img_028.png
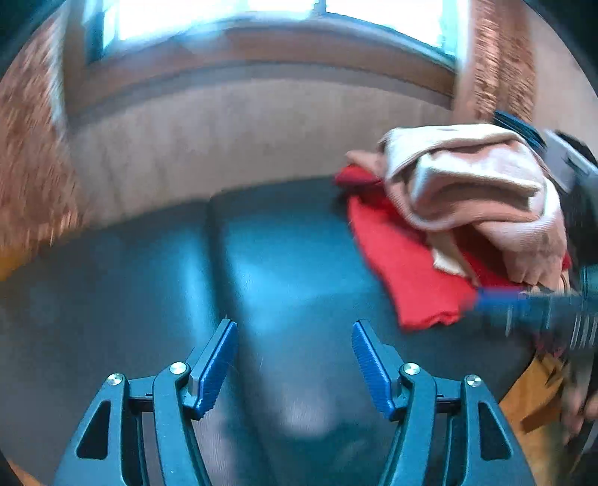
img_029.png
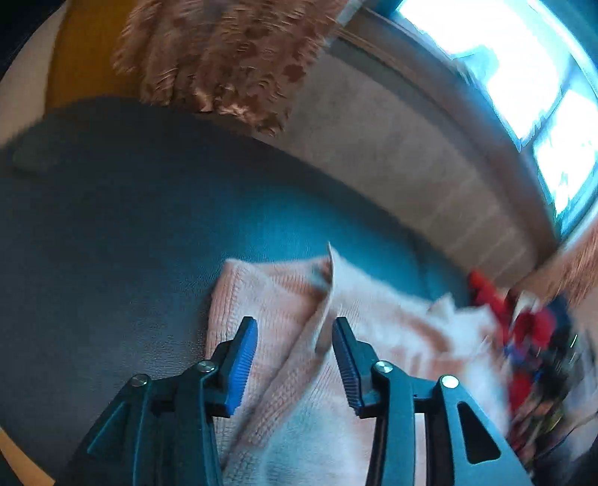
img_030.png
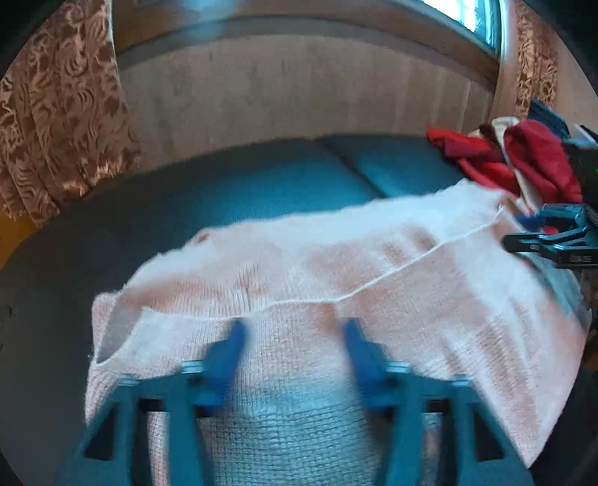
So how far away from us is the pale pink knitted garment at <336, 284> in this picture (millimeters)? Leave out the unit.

145

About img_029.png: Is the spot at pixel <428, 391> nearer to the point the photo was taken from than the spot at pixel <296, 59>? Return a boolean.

True

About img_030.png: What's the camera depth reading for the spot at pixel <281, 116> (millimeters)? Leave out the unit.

518

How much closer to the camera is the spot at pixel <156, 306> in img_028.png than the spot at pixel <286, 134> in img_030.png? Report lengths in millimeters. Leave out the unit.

306

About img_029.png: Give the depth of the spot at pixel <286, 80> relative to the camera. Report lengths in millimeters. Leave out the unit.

364

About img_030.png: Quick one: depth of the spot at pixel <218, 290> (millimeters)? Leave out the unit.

147

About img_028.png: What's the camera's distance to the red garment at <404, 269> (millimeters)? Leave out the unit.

270

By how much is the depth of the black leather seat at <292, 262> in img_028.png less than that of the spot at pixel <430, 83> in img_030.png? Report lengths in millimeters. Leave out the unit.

174

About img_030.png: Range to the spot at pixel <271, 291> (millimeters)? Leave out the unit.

144

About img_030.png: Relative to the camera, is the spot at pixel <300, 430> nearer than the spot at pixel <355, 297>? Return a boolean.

True

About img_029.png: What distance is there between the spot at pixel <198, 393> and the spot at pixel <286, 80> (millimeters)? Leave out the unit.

497

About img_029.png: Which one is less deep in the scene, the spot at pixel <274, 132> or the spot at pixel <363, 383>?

spot at pixel <363, 383>

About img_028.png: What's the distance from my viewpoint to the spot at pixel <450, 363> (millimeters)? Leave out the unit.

187

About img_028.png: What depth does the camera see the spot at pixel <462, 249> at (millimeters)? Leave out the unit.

260

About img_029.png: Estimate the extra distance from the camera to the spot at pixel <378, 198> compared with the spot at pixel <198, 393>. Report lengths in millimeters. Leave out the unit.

614

